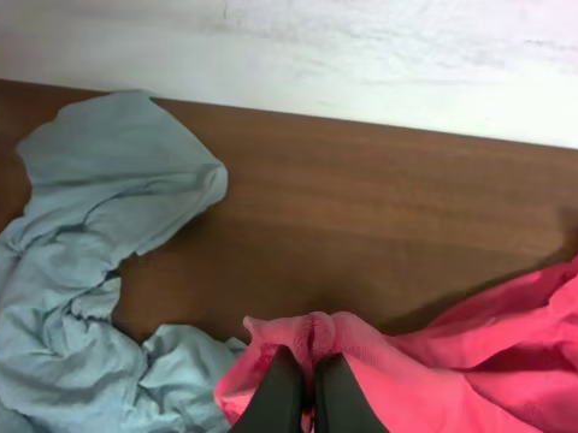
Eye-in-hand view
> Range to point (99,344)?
Around 370 millimeters
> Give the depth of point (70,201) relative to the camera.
Around 432 millimeters
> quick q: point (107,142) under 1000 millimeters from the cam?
Yep
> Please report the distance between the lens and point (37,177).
Around 452 millimeters
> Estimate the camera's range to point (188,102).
Around 510 millimeters
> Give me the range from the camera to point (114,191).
Around 441 millimeters
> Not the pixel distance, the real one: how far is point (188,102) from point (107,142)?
Around 109 millimeters
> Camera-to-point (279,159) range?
Around 470 millimeters
